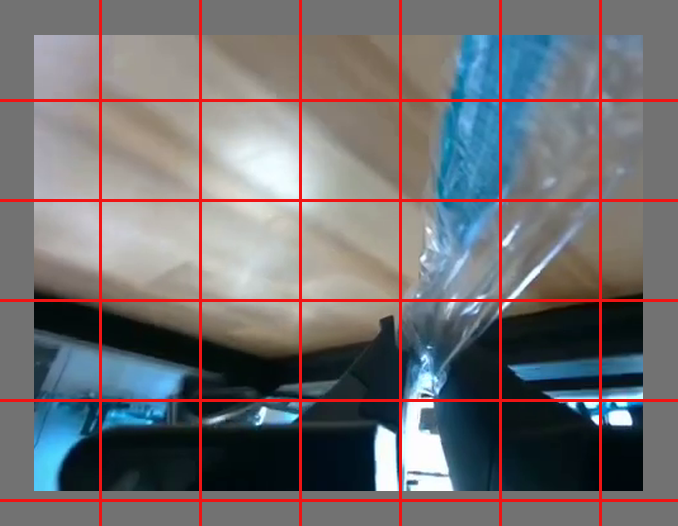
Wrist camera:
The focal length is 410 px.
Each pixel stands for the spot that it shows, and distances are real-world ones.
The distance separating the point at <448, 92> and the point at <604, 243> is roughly 65 mm.
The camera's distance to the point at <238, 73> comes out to 73 mm.
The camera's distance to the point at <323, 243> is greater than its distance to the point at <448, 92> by 55 mm.
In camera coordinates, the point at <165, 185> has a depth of 108 mm.
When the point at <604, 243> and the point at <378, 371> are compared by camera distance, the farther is the point at <604, 243>.
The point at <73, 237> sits 144 mm from the camera.
